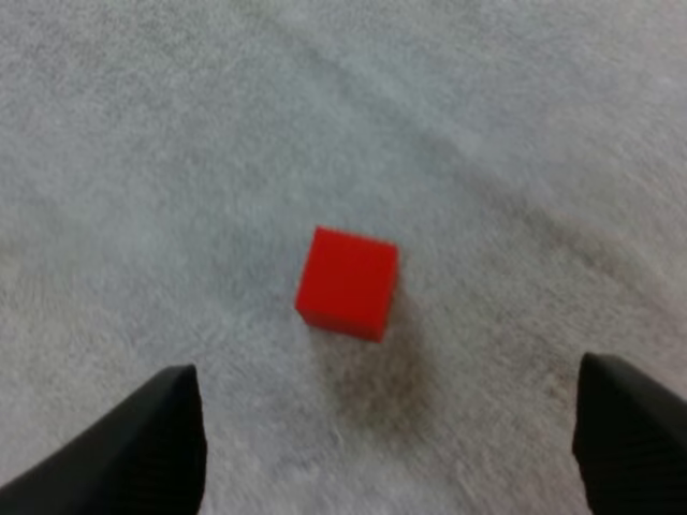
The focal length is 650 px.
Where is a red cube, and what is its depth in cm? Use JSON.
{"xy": [349, 274], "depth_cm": 29.5}
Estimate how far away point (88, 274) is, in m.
0.342
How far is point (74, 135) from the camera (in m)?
0.369
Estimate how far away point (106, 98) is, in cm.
37.6
